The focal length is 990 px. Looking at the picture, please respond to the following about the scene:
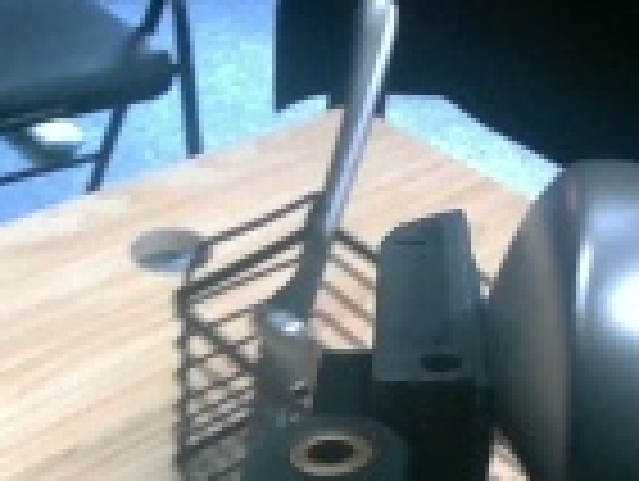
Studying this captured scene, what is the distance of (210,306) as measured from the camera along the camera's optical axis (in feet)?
1.933

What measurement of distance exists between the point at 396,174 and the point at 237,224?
145mm

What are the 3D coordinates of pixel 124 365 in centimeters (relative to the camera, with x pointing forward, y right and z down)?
(53.7, -10.3, 6.7)

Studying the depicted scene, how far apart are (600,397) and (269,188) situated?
0.639 meters

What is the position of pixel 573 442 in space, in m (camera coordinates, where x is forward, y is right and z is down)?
(0.068, 0.018, 0.014)

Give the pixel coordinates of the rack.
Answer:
(228, 342)

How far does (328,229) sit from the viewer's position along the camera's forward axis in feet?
1.381

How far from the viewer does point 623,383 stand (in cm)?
6.7

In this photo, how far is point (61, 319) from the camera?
1.849 feet

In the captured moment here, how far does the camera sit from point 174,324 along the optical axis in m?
0.567

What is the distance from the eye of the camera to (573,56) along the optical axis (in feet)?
5.312

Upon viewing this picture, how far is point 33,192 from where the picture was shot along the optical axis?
174.3 cm

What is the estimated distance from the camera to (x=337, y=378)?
0.094 metres

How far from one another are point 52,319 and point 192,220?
0.131 m
